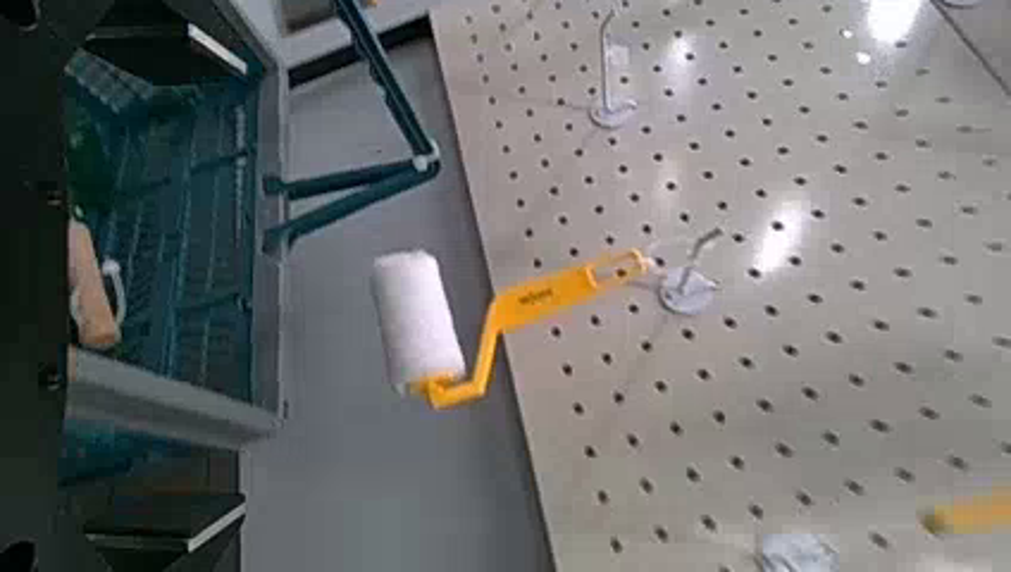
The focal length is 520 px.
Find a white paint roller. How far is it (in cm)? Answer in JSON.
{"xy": [416, 315], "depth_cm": 28.8}
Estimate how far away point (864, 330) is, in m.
0.330
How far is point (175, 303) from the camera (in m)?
0.322
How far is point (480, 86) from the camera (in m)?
0.483
